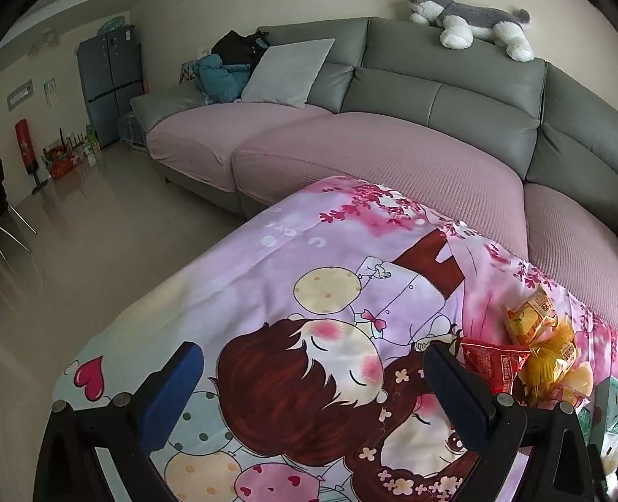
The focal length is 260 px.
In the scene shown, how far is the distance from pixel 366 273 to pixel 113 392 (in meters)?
0.29

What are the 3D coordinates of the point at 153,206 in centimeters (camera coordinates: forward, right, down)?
(129.4, -90.0, -27.0)

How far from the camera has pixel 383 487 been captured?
13.0 centimetres

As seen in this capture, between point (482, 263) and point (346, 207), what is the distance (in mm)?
208

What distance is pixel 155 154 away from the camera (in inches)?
41.48

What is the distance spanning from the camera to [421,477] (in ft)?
0.43

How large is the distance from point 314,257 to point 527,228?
526 mm

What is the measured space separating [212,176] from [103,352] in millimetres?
698

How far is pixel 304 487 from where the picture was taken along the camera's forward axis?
13.2cm

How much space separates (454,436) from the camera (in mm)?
153

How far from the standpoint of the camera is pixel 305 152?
1.943 ft

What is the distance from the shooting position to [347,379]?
0.650 feet

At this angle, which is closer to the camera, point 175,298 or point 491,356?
point 491,356

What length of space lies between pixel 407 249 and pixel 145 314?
0.31m

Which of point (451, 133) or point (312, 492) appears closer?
point (312, 492)

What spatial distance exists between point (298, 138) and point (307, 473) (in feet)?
2.28

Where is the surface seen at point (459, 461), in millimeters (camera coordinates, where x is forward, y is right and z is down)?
(135, 127, 173)

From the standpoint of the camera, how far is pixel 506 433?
0.139 feet

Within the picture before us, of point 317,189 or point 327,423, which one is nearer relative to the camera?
point 327,423

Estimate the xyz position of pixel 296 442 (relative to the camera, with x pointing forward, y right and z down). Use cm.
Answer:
(15.9, -1.0, 14.6)

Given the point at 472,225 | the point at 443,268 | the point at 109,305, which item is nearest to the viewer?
the point at 443,268

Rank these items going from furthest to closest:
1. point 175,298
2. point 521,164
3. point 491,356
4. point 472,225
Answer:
point 521,164
point 472,225
point 175,298
point 491,356

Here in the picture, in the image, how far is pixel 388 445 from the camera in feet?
0.51
